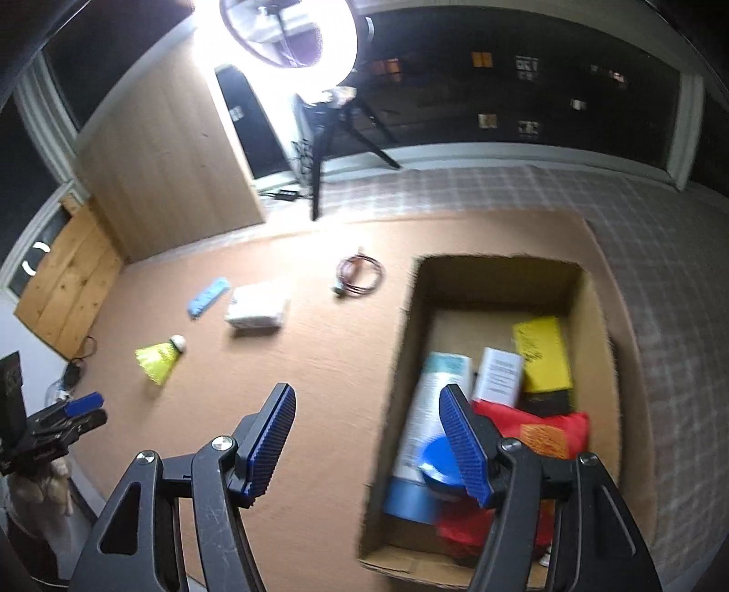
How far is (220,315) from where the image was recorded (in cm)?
38.0

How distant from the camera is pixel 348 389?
27.0cm

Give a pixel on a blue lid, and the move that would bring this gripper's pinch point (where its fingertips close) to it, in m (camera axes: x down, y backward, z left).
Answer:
(439, 464), offset (0.056, -0.025, -0.045)

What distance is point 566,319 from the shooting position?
0.235 metres

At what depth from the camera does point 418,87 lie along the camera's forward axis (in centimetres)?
37.6

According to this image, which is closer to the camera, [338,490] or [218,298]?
[338,490]

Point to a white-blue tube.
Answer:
(433, 410)

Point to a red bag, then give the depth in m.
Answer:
(541, 432), 0.154 m

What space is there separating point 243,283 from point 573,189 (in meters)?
0.575

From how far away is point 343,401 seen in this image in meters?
0.264

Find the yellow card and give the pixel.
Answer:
(541, 355)

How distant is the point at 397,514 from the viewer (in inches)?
6.44

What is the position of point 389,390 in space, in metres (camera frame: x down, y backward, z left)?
(0.052, -0.191, -0.016)

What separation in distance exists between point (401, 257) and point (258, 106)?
41.6 centimetres

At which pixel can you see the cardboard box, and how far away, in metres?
(597, 318), 0.178 metres

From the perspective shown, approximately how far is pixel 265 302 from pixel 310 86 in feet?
1.005

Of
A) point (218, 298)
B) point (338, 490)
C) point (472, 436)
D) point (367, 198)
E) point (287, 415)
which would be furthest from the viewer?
point (367, 198)

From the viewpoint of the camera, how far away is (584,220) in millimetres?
302

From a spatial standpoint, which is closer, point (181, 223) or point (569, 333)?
point (569, 333)

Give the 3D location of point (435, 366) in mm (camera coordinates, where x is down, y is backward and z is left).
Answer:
(43, -231, -59)

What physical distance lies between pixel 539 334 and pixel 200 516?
28.3 cm

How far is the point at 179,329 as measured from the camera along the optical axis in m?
0.394
